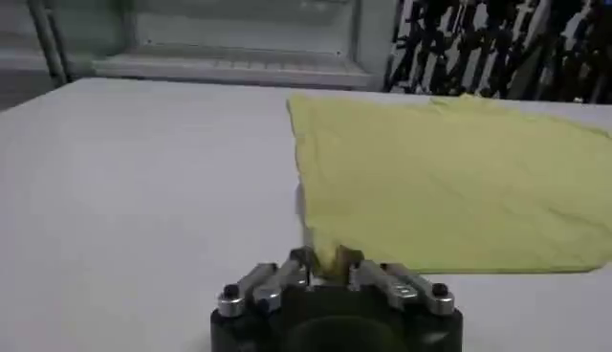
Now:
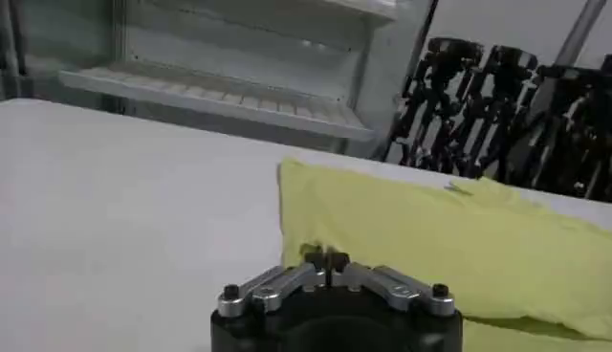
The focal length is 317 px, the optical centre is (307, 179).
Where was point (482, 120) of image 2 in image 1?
[478, 51]
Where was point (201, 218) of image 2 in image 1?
[239, 135]
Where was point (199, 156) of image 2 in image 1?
[227, 102]
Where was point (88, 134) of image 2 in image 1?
[142, 97]
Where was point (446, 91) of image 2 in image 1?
[439, 28]
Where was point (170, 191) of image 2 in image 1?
[213, 123]
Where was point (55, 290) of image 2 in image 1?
[165, 170]
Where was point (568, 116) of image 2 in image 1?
[567, 34]
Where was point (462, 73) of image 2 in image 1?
[453, 7]
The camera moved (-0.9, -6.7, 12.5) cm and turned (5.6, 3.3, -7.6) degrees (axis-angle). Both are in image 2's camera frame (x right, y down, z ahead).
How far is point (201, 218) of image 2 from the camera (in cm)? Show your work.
In image 1: (239, 135)
Lens distortion: small
Corrected for the turn = (239, 135) rotated by (-5.6, -3.3, 7.6) degrees = (225, 156)
Parallax in y = 156 - 218 = -62 px
Pixels from centre = 156 - 179 = -23 px
Depth = (focal length * move down - pixels from centre * move ahead) / parallax = (317 * (-6.7) - (-23) * 12.5) / (-62) = (-2123.9 - (-287.5)) / (-62) = -1836.4 / (-62) = 29.6 cm
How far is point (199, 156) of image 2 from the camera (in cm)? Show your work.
In image 1: (227, 102)
Lens distortion: small
Corrected for the turn = (227, 102) rotated by (-5.6, -3.3, 7.6) degrees = (218, 122)
Parallax in y = 122 - 156 = -34 px
Pixels from centre = 122 - 179 = -57 px
Depth = (focal length * move down - pixels from centre * move ahead) / parallax = (317 * (-6.7) - (-57) * 12.5) / (-34) = (-2123.9 - (-712.5)) / (-34) = -1411.4 / (-34) = 41.5 cm
